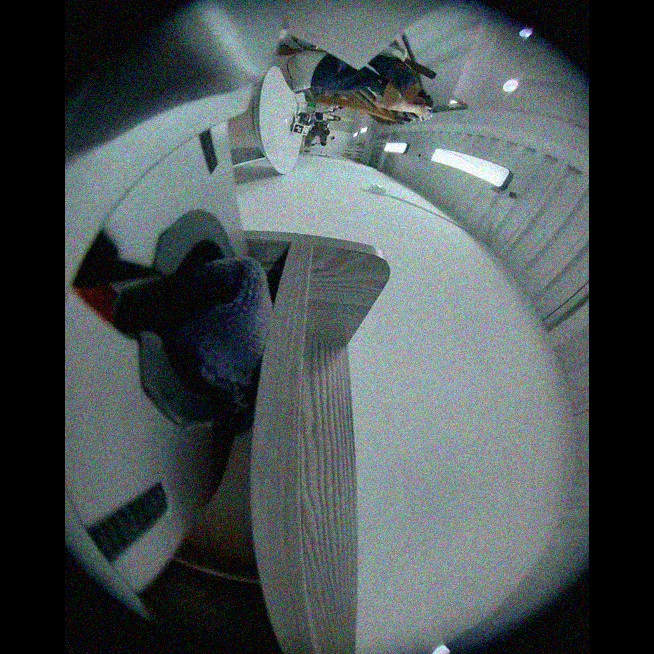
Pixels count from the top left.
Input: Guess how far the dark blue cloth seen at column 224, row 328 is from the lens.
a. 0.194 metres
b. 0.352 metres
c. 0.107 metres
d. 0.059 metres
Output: d
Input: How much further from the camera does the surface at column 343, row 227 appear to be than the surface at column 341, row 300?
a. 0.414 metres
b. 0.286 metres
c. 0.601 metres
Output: b
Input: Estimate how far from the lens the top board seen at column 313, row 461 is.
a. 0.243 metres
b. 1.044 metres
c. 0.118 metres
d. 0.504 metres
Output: c
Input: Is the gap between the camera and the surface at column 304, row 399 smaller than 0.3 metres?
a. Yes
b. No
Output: a
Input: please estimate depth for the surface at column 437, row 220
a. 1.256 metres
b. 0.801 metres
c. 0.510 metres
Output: b
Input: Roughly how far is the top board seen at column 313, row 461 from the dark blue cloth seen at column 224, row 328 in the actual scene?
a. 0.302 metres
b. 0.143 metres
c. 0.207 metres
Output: b
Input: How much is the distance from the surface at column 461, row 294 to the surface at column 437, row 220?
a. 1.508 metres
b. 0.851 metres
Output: b
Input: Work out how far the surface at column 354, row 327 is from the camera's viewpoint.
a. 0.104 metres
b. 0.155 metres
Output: b
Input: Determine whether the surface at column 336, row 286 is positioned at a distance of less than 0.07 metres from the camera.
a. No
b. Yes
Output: a
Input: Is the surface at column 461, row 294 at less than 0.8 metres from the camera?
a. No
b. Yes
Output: b
